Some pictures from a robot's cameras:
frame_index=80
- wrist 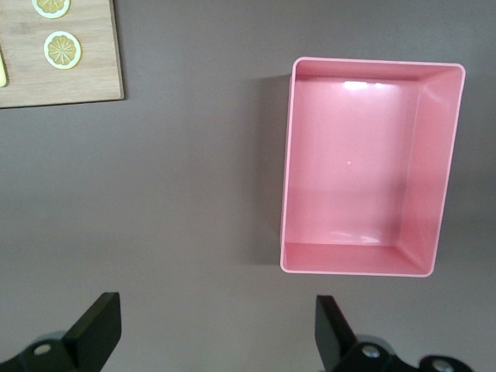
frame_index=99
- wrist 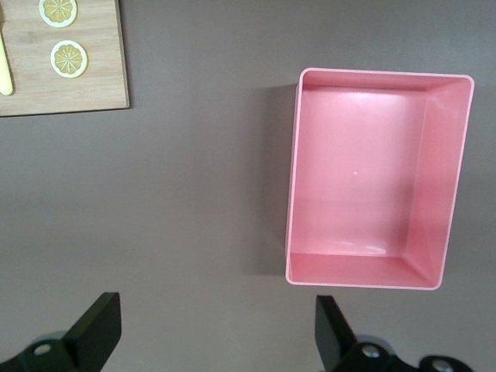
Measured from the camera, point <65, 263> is 61.7 cm away.
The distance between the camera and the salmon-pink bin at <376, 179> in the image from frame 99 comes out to 58.4 cm.
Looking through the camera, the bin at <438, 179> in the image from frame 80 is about 51.5 cm away.
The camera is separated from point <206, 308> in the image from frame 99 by 63.5 cm.
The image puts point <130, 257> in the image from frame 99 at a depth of 61.4 cm.
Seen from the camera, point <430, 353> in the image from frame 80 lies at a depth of 66.9 cm.
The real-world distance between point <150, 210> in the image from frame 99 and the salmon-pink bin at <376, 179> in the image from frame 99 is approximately 40.5 cm.
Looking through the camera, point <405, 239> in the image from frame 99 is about 60.6 cm away.
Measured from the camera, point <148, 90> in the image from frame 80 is 55.8 cm away.
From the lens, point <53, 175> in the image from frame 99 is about 58.4 cm away.
